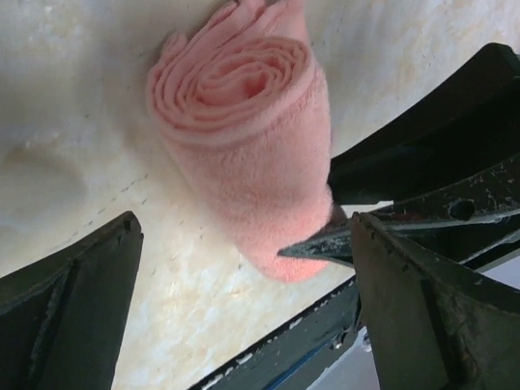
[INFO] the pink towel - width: 2.4 inches
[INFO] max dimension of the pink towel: 5.0 inches
